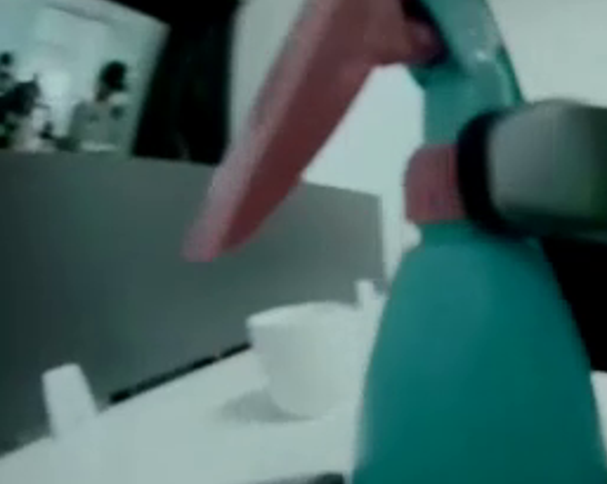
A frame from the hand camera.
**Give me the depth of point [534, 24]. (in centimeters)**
Approximately 170.3 centimeters.

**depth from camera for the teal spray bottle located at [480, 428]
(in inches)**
2.1 inches from the camera.

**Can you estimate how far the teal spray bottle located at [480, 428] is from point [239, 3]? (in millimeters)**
Looks like 1318 millimeters.

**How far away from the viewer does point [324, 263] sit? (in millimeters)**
666 millimeters.

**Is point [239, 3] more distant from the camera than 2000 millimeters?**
No.

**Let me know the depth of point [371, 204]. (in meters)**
Somewhere near 0.807 meters.

